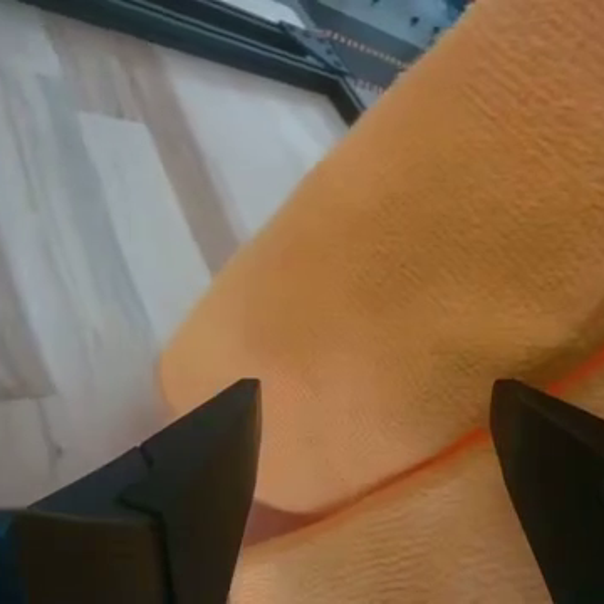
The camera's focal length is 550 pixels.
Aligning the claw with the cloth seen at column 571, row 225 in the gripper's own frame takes 0.036 m right and 0.034 m up.
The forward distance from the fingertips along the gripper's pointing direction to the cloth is 0.007 m.
